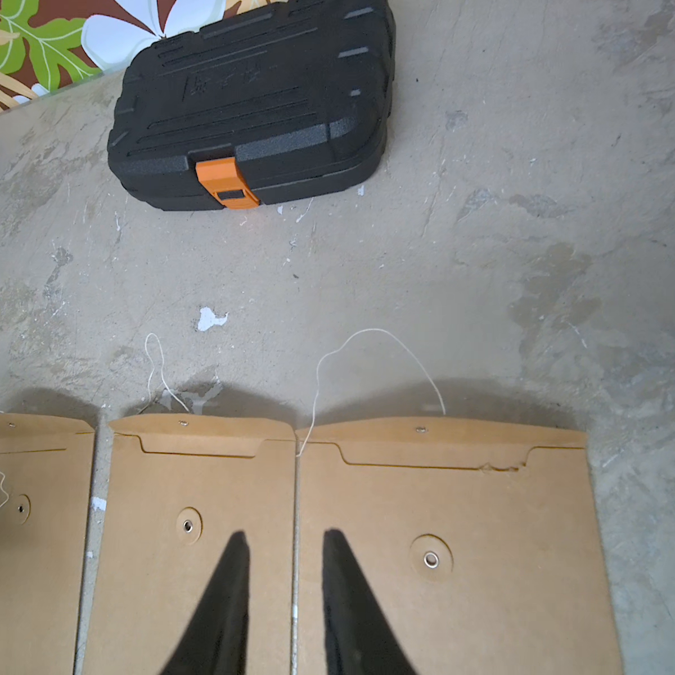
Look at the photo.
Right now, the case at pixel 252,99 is 0.299 metres from the gripper tips.
